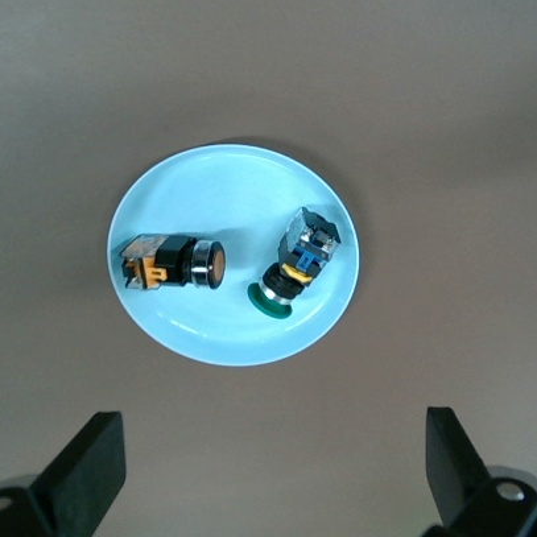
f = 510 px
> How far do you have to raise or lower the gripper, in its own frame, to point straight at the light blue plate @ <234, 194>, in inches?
2.6 inches up
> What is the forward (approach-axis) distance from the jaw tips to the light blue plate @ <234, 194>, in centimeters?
22.2 centimeters
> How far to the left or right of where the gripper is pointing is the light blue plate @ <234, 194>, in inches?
1.8 inches to the left
